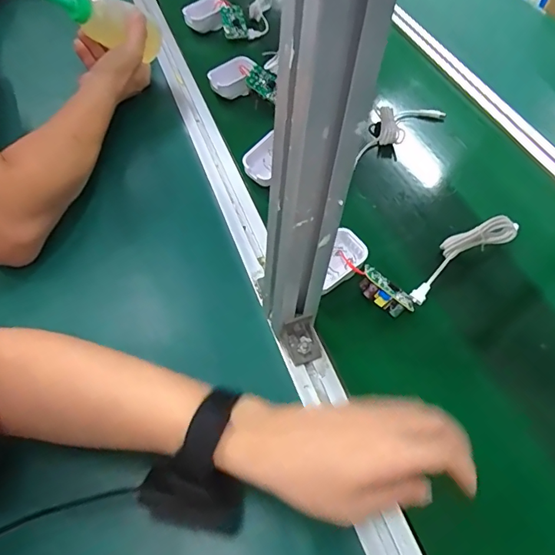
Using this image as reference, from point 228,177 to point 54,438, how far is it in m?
0.352

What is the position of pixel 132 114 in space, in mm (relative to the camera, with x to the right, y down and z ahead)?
(-192, -216, 597)

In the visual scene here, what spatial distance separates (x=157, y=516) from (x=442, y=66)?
2.401 ft

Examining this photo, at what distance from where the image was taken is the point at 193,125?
627 millimetres

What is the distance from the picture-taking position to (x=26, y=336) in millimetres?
344

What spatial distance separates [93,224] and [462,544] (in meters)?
0.508

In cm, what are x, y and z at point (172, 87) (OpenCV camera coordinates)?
(-15.8, -28.7, 68.2)

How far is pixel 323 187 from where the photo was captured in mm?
285

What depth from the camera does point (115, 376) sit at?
325 millimetres

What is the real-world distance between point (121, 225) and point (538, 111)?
36.62 inches

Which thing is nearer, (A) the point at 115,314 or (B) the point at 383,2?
(B) the point at 383,2

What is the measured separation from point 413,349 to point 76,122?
17.84 inches

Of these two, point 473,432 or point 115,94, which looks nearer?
point 473,432

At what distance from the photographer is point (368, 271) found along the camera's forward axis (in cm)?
45.4

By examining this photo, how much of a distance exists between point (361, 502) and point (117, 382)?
18.7 centimetres

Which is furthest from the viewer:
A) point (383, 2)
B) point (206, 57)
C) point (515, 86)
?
point (515, 86)

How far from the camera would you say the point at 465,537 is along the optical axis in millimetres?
437

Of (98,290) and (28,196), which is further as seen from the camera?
(98,290)

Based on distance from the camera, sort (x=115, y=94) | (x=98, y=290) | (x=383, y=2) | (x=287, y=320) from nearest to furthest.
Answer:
(x=383, y=2) → (x=287, y=320) → (x=98, y=290) → (x=115, y=94)

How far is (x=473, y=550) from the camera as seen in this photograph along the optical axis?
16.86 inches

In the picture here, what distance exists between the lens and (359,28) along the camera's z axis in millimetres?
211

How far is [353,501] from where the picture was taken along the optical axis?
11.66 inches

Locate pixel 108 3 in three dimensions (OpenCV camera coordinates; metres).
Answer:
(-0.218, -0.354, 0.583)
